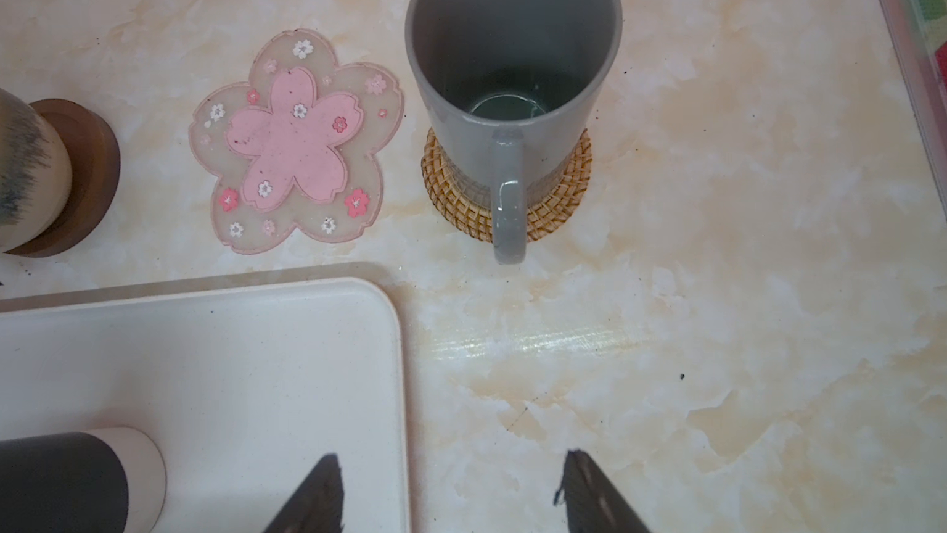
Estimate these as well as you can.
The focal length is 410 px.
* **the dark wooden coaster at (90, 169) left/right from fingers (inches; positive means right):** -9.8
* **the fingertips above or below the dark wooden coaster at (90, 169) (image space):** below
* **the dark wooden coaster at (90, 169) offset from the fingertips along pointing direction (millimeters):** 222
